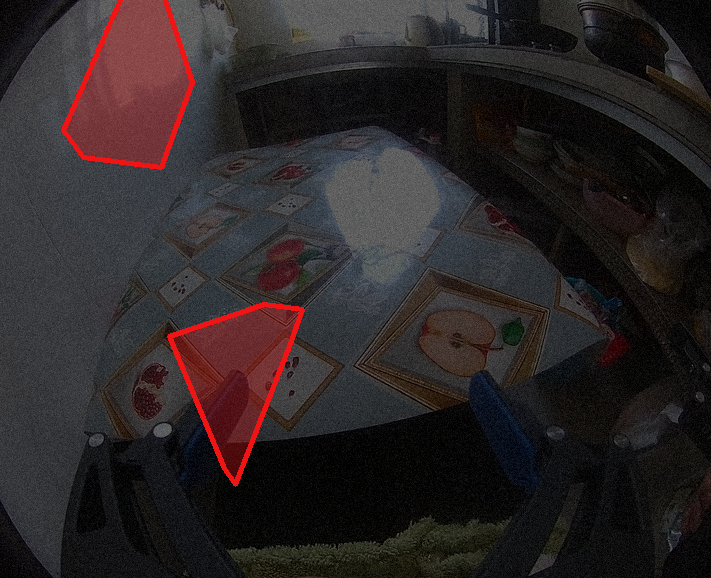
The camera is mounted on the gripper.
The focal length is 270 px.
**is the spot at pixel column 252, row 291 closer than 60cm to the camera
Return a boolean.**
true

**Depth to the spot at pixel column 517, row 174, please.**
74.0cm

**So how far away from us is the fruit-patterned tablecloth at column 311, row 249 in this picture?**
31.4cm

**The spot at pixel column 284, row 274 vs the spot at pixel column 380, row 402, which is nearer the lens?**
the spot at pixel column 380, row 402

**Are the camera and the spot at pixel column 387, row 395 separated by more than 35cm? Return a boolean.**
false

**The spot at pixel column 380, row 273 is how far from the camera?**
27.5cm

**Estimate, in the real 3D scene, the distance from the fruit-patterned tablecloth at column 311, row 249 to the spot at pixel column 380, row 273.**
9.2cm

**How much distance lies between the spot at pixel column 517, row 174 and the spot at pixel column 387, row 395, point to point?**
90.7cm

